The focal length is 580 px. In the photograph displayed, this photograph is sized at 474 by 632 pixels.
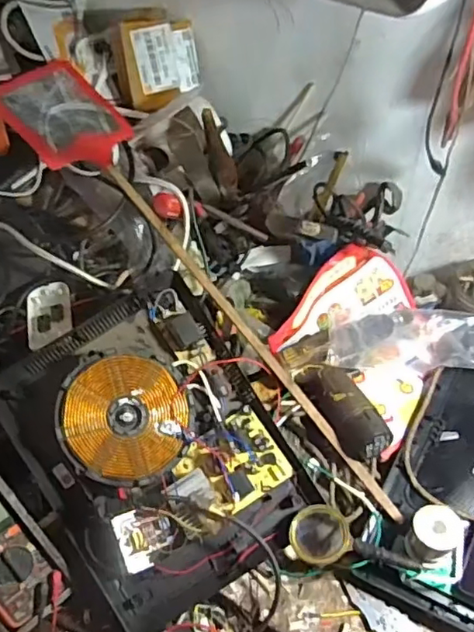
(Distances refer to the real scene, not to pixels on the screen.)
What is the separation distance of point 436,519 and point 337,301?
327 mm

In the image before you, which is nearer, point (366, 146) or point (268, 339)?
point (268, 339)

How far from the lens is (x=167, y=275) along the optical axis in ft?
2.40

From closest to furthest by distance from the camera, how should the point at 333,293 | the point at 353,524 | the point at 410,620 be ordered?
the point at 410,620, the point at 353,524, the point at 333,293

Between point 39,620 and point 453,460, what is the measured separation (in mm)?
539

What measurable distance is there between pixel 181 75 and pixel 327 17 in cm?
23.3

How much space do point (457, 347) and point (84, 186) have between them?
55.8cm

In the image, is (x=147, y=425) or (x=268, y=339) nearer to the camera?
(x=147, y=425)

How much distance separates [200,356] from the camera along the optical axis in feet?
2.34

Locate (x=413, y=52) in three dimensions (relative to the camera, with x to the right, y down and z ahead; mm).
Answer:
(207, -300, 742)

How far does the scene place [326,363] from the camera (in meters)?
0.75

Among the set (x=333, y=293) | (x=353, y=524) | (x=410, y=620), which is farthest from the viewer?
(x=333, y=293)

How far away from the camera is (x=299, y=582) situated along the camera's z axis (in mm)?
645

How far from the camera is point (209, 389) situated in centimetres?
68.7

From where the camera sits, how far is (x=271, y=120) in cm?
93.2

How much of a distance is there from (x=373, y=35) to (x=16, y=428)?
0.64m

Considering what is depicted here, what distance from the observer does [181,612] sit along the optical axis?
0.64 metres

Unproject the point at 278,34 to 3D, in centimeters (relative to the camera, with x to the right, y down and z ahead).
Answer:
(5.4, -35.8, 83.5)

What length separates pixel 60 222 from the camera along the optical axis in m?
0.88

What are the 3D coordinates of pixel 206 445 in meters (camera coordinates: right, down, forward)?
(-0.036, 0.157, 0.681)

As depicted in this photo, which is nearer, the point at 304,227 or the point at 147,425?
the point at 147,425

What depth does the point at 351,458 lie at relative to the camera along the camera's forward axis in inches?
26.82

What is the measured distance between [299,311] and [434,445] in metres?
0.24
